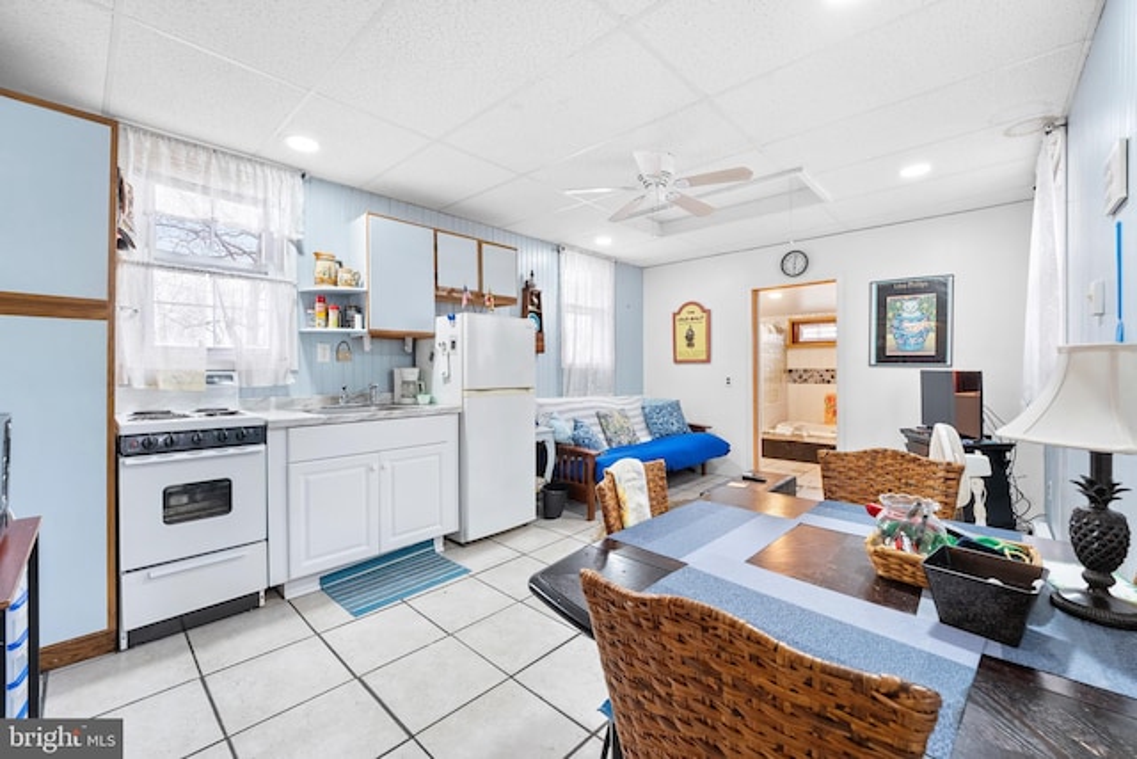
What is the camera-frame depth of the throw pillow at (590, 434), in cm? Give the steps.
Edge pixels: (571, 433), (607, 445)
True span across the line of sight ~ 33.8 cm
Span in the image = sqrt((607 - 571)**2 + (445 - 433)**2) = 38 px
Focal length ~ 490 px
Depth = focal length * true span / span in the image = 490 * 33.8 / 38 = 435.8 cm
